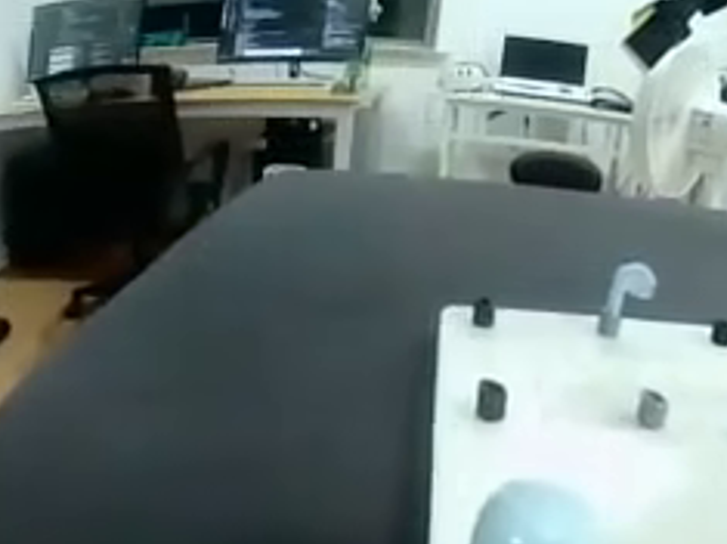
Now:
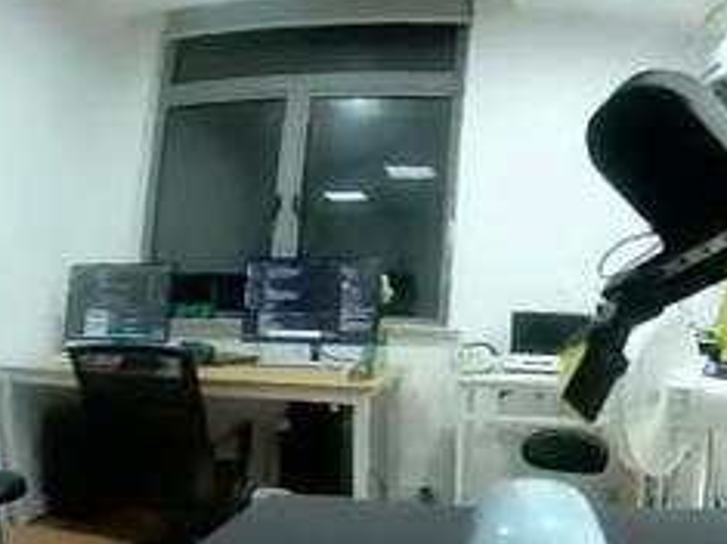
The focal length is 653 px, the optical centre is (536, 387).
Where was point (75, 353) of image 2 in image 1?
[42, 86]
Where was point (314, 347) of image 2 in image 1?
[293, 65]
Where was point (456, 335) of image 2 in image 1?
[443, 57]
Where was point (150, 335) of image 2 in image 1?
[119, 62]
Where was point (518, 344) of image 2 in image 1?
[508, 68]
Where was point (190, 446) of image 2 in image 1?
[162, 169]
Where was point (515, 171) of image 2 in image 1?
out of view
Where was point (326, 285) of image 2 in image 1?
[309, 2]
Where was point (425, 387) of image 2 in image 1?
[407, 109]
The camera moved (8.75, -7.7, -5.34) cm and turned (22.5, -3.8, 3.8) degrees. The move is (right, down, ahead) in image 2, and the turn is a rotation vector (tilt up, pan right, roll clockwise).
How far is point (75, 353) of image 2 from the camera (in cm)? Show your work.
Match in image 1: (42, 86)
Lens distortion: too large to triangulate
Depth ≈ 154.3 cm
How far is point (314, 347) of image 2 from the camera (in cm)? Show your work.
Match in image 1: (293, 65)
Lens distortion: too large to triangulate
Depth ≈ 239.7 cm
